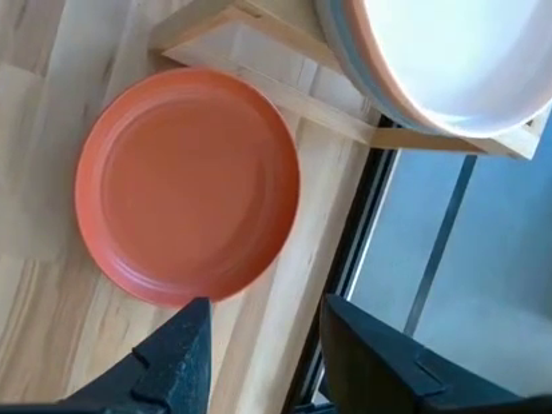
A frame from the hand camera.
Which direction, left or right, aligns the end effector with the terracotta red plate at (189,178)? Left.
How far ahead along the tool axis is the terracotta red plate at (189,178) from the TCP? 27.3 centimetres.
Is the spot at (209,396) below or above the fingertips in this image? Below.
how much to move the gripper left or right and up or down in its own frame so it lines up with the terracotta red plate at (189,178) 4.5 centimetres to the left / 2.5 centimetres down.
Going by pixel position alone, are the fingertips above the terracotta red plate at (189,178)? No.
